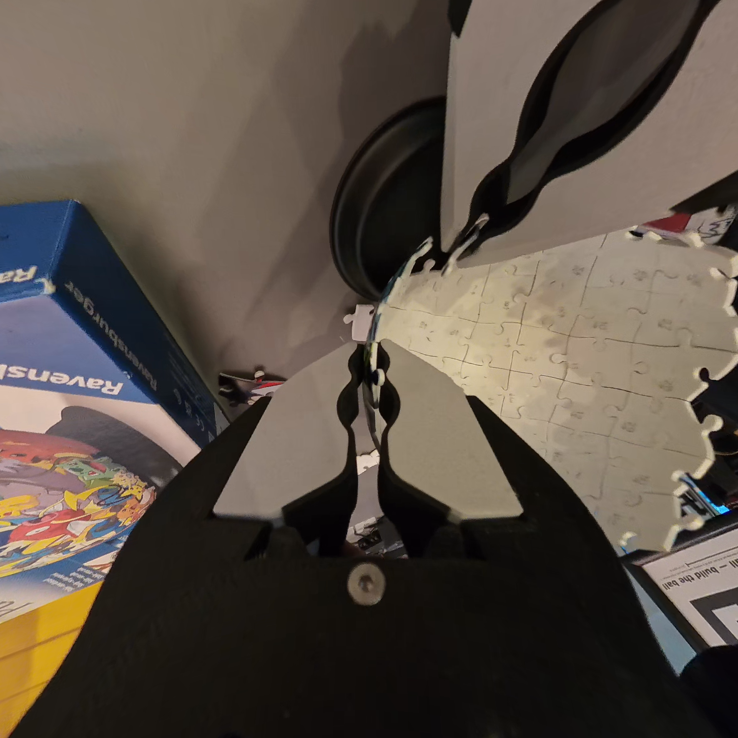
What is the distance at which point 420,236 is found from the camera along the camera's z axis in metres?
0.14

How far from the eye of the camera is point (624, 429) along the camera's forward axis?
0.14 metres

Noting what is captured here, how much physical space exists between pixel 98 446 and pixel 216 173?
104 mm

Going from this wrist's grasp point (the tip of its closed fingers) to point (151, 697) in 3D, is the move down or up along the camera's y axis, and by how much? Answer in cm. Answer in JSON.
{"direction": "down", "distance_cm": 5.1}

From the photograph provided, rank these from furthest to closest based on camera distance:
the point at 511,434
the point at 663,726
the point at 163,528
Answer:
the point at 511,434, the point at 163,528, the point at 663,726

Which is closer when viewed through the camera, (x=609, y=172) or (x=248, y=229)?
(x=609, y=172)

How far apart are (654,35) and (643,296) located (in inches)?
4.06

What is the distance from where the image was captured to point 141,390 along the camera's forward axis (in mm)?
100

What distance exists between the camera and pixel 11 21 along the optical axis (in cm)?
7.0

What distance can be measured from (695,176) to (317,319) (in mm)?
143

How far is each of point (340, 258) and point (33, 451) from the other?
129mm

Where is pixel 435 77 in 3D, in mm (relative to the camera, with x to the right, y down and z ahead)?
(23, -102, 108)

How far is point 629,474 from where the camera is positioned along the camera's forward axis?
0.418 feet

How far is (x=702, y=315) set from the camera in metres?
0.11

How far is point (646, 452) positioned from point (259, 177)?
18.5cm

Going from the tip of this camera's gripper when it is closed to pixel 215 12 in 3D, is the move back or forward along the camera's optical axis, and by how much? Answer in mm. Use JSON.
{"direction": "back", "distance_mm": 63}

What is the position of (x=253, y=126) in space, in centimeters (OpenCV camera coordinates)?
(-3.7, -7.8, 9.9)

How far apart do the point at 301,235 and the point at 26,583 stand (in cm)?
22.1

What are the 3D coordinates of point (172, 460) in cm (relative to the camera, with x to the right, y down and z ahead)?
(-8.4, 3.9, 13.2)

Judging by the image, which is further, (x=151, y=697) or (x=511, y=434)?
(x=511, y=434)

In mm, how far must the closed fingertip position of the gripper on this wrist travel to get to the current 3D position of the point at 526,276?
90

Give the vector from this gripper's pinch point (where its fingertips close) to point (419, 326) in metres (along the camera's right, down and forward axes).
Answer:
(0.027, -0.013, 0.027)

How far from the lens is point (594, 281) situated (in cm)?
14.3

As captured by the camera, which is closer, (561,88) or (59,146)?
(59,146)

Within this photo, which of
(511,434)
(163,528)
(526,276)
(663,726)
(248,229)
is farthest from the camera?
(526,276)

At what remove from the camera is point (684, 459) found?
0.11m

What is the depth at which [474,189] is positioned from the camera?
8.8 cm
